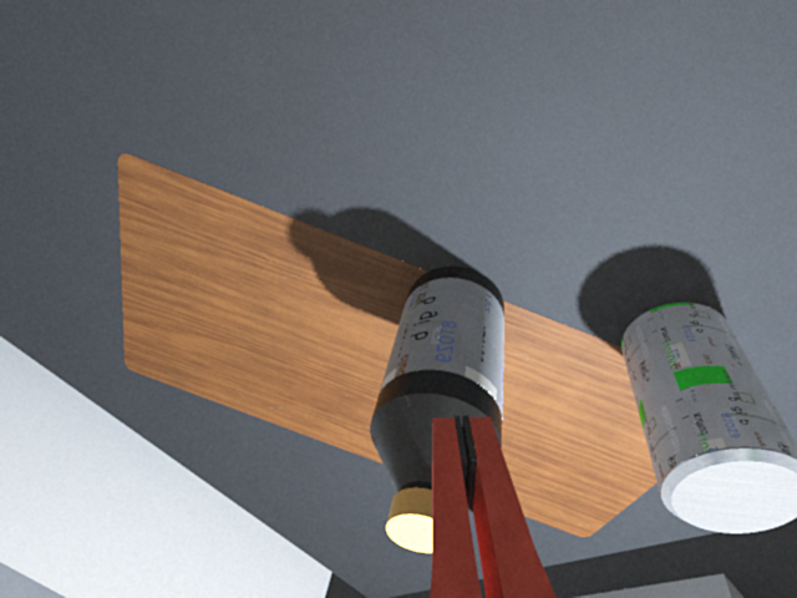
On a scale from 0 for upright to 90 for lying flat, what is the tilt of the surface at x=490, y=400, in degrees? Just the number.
0
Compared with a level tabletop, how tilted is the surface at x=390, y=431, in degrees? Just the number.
57
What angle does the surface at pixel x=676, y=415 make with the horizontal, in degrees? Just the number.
90
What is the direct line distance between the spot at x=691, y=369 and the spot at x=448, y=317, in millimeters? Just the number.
135
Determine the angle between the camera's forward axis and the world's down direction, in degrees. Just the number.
37
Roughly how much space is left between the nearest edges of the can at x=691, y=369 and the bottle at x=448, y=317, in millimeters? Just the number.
81
